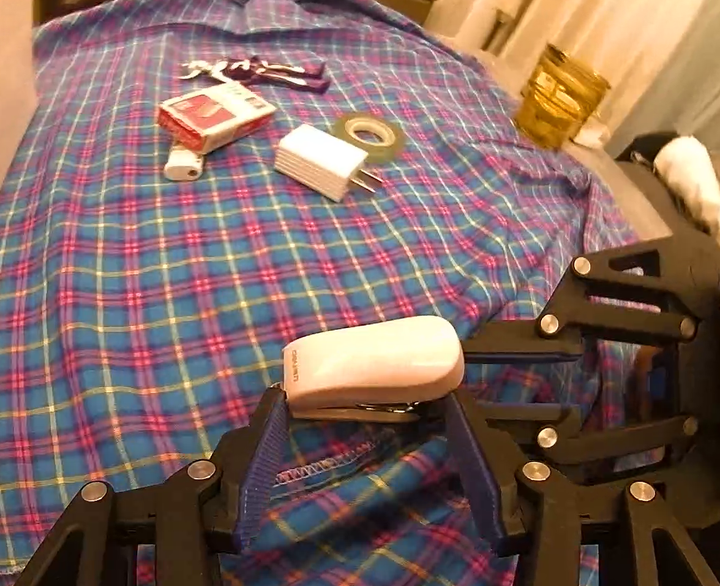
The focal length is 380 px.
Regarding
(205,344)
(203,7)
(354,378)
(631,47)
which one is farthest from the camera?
(631,47)

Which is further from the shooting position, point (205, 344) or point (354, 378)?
point (205, 344)

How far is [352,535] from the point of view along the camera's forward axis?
0.104 meters

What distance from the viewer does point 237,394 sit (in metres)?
0.130

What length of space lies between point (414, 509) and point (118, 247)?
16.1cm

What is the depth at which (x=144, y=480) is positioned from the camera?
3.81 inches

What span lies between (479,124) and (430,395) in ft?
1.049

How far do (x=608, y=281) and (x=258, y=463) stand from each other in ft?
0.415

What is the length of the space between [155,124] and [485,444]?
0.788ft

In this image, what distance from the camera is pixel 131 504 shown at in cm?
6.3

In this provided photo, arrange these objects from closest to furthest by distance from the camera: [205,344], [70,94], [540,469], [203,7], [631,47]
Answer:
[540,469], [205,344], [70,94], [203,7], [631,47]

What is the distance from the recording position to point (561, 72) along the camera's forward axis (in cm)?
31.0

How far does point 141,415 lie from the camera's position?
0.360 ft

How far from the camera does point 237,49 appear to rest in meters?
0.286

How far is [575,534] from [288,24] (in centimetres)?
45.0

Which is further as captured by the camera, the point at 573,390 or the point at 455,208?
the point at 455,208

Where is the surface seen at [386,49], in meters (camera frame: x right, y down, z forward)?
(0.029, -0.270, 0.358)

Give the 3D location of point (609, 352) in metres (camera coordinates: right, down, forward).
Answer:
(0.137, 0.032, 0.173)

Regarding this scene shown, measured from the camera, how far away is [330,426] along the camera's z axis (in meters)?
0.133

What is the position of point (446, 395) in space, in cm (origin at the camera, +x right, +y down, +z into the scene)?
(2.6, 3.2, 11.1)

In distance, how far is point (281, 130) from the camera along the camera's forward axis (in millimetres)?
227

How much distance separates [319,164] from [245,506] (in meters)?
0.168

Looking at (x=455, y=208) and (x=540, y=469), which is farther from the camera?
(x=455, y=208)
